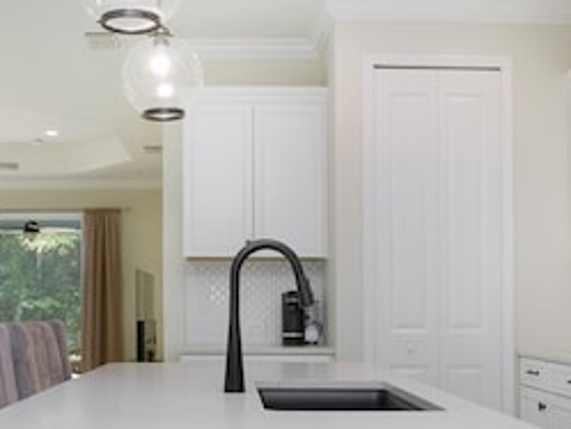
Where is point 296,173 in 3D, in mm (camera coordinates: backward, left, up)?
(-4817, -60, 228)

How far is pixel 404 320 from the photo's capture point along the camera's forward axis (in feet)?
14.2

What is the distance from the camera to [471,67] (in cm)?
457

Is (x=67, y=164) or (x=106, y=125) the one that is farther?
(x=67, y=164)

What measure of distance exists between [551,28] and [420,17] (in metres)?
0.72

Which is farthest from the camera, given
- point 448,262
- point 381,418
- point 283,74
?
point 283,74

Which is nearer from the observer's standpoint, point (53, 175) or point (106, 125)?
point (106, 125)

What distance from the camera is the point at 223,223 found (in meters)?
4.76

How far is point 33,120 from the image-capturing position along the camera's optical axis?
753cm

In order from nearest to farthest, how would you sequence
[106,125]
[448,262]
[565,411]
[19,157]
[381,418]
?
1. [381,418]
2. [565,411]
3. [448,262]
4. [106,125]
5. [19,157]

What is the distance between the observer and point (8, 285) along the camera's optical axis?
380 inches

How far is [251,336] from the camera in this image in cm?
489

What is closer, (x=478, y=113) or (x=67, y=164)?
(x=478, y=113)

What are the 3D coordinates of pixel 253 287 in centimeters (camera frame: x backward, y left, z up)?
(-492, 20, -45)

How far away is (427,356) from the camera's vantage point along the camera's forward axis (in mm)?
4312

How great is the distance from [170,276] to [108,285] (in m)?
4.59

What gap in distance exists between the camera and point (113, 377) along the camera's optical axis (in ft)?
8.18

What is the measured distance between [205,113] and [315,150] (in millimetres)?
673

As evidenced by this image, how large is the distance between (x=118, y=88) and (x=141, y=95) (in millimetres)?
3353

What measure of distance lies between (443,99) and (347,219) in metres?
0.82

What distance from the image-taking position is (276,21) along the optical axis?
479 cm

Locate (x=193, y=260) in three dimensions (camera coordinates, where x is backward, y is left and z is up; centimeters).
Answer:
(-482, 55, -28)

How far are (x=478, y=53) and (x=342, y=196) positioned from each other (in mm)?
1074
